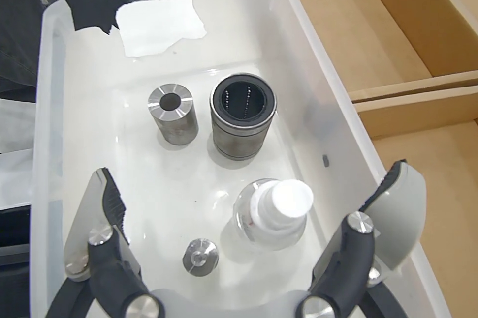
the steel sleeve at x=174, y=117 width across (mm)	35
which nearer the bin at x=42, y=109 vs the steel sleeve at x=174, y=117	bin
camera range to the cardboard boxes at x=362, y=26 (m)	0.31
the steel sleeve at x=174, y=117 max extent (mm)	59
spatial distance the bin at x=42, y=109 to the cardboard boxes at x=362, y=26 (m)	0.37
